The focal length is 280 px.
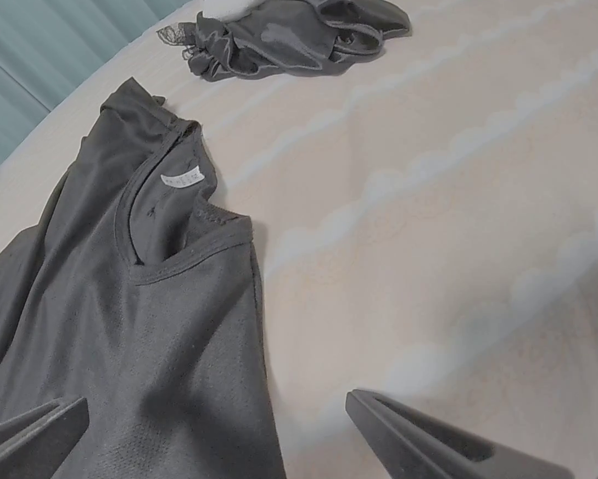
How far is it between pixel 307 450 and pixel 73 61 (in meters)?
1.760

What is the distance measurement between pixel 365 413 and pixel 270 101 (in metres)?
0.223

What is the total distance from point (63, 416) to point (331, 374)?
9.5cm

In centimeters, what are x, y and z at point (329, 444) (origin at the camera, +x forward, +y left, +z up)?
(9.1, -1.5, -7.3)

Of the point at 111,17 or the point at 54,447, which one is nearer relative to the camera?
the point at 54,447

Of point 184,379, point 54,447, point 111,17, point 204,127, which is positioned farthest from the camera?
point 111,17

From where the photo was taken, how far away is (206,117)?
24.7 centimetres

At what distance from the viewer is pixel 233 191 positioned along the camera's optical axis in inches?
7.06

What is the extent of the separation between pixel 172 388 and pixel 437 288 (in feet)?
0.387

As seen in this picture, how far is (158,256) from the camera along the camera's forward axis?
15.9 centimetres

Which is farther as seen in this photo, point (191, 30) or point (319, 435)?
point (191, 30)

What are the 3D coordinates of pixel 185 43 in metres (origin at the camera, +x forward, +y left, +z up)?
(0.291, 0.122, 0.245)

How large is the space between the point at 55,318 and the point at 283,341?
0.598 ft

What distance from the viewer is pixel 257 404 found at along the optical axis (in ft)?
0.330

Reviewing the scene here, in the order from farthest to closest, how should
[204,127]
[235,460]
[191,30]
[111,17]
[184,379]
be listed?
[111,17]
[191,30]
[204,127]
[184,379]
[235,460]

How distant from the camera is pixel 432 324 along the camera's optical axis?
106 mm

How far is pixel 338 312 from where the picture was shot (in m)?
0.119

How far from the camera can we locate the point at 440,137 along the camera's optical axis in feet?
0.503

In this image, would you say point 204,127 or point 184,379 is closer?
point 184,379

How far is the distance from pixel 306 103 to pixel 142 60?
0.579 meters

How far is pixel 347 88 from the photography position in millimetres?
202

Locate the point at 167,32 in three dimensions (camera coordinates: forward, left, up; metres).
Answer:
(0.277, 0.140, 0.257)

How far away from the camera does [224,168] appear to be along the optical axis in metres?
0.195
